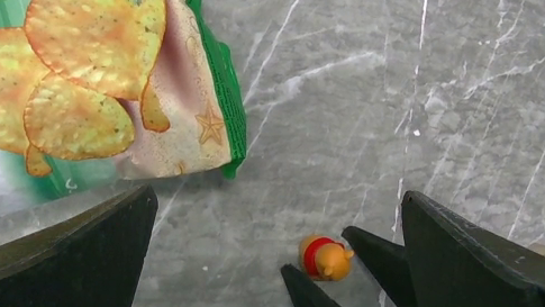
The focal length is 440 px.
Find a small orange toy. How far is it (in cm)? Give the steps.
Position in the image: (326, 256)
Edges: (319, 279), (329, 239)
Size in pixels = √((329 - 319)² + (279 - 239)²) = 41 px
Real size ≈ 2.8 cm
Distance = focal length × real size / size in pixels = 440 × 2.8 / 41 = 30.0 cm
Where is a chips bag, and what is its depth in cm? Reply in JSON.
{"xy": [84, 74], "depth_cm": 20.1}
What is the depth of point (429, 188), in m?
0.384
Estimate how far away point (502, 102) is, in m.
0.428
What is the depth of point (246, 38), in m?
0.330
